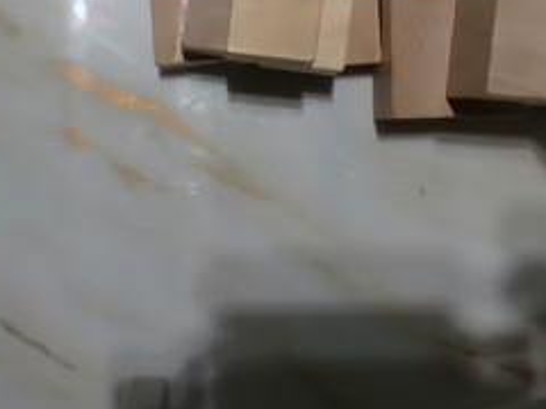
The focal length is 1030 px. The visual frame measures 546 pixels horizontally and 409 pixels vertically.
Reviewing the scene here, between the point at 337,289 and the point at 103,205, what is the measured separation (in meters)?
0.104

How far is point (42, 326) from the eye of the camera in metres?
0.427

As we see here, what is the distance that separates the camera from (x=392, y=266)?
43.4cm

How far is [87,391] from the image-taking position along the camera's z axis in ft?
1.412

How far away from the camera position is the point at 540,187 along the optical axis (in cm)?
43.5

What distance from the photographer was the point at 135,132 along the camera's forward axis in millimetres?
423

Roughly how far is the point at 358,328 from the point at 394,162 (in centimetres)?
7.1

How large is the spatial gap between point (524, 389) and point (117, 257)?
0.583 feet

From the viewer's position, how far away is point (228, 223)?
42.8 centimetres

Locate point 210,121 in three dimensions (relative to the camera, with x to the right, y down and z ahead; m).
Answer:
(-0.026, -0.034, 0.424)

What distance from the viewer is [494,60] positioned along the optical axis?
1.076ft

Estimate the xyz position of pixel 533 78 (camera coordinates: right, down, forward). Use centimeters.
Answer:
(8.2, -4.0, 33.1)

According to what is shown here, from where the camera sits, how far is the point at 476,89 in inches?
13.38

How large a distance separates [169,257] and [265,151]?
0.196ft

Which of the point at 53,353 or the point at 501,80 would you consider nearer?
the point at 501,80

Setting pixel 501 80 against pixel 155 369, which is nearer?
pixel 501 80

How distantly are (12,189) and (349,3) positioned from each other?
16.1 centimetres

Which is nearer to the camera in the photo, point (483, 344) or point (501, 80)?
point (501, 80)

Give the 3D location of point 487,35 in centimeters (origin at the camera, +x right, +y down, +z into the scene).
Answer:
(6.9, -5.4, 33.3)

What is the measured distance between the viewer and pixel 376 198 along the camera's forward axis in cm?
43.1

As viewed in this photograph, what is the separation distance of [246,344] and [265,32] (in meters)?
0.151
